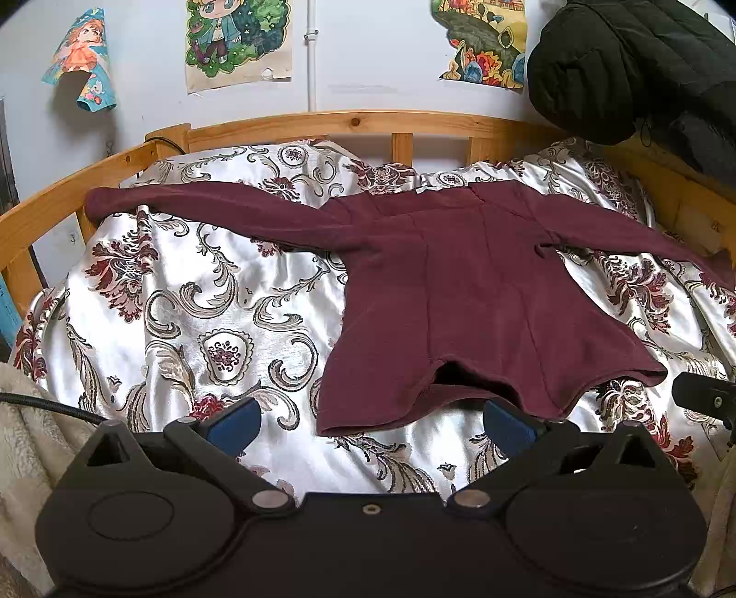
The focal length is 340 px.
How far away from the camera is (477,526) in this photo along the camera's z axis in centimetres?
5.3

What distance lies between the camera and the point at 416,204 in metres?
0.599

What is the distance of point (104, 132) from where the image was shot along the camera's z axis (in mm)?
585

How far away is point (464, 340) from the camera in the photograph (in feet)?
1.156

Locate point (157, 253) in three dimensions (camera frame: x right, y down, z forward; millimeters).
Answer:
(-243, -75, 335)

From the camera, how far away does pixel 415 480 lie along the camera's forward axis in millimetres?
235

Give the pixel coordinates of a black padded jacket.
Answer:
(634, 69)

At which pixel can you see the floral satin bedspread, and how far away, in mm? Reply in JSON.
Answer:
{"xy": [183, 313], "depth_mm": 318}

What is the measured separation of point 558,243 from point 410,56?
21.33 inches

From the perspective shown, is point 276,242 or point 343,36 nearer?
point 276,242

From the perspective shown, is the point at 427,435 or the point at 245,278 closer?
the point at 427,435

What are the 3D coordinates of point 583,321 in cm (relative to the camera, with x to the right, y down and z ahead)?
(26.1, 0.2, 37.1)

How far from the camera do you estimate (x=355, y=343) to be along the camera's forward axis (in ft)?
1.086

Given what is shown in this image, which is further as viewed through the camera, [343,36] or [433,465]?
[343,36]

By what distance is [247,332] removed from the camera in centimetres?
34.8

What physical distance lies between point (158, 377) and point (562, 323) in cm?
42.9

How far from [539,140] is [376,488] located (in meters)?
0.859

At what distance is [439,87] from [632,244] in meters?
0.556

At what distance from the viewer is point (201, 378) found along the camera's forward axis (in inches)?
10.40
